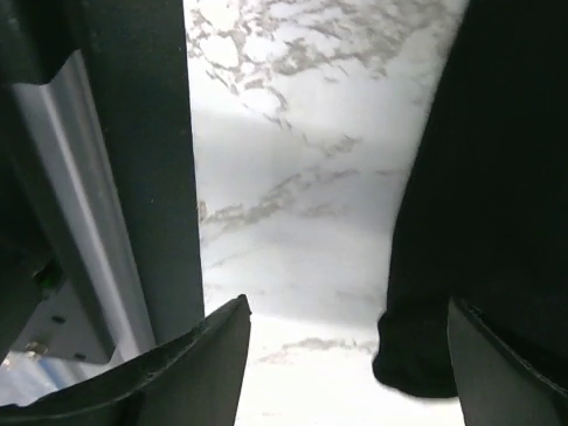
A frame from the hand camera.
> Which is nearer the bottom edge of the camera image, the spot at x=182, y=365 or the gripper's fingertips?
The spot at x=182, y=365
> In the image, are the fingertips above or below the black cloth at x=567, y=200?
Below
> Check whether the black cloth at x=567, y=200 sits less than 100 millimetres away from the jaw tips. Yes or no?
Yes
